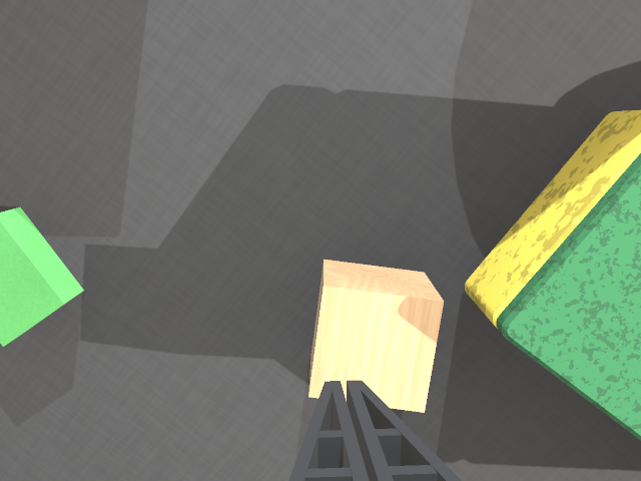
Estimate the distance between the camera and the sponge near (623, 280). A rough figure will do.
I'd estimate 13 cm.
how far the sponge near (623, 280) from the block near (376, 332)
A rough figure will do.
Somewhere around 6 cm.
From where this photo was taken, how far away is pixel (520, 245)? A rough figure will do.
It's 15 cm away.
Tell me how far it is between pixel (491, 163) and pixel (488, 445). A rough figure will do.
Roughly 8 cm.
